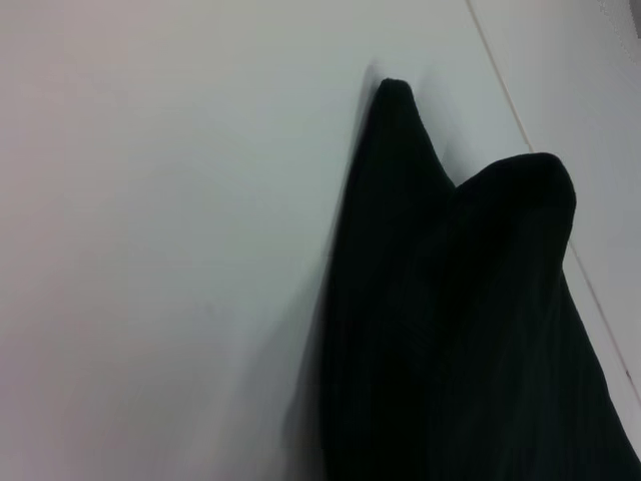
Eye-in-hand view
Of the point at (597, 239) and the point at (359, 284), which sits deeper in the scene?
The point at (597, 239).
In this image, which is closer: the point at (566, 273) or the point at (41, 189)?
The point at (41, 189).
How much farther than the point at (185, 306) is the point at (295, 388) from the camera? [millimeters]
Approximately 31 millimetres.
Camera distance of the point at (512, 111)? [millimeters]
Approximately 386 millimetres.
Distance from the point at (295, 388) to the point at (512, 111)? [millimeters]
Approximately 271 millimetres.
